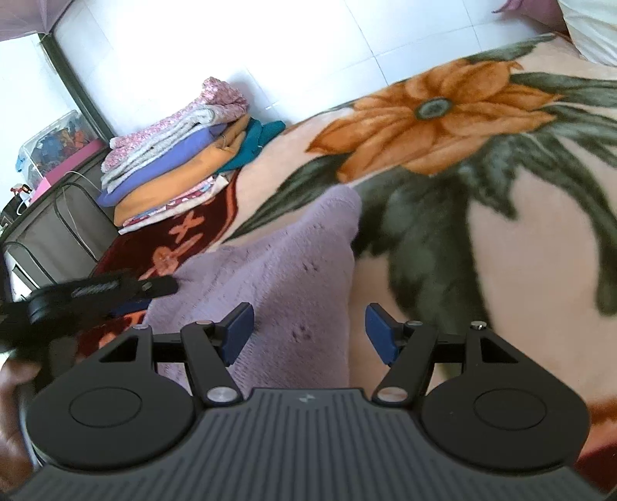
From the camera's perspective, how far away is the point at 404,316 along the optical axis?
19.6cm

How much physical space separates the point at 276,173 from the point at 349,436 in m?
0.575

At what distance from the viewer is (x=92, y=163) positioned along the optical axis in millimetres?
745

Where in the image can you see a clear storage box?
[53, 142]

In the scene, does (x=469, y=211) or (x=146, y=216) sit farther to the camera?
(x=146, y=216)

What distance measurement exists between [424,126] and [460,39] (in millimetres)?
482

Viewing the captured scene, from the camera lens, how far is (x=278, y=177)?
0.574m

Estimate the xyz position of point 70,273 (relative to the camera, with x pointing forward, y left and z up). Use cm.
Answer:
(61.6, 68.0, -9.0)

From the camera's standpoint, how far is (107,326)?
42.7 centimetres

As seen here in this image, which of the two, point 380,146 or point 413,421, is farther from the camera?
point 380,146

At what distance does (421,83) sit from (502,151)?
364 millimetres

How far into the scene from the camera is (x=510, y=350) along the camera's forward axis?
0.067 metres

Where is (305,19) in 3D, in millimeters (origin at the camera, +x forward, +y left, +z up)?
(610, 5, 605)

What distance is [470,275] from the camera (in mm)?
187

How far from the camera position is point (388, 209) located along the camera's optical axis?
294 millimetres

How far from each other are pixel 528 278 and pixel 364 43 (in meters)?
0.757

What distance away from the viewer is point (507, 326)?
0.478 feet

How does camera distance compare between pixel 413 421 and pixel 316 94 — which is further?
pixel 316 94
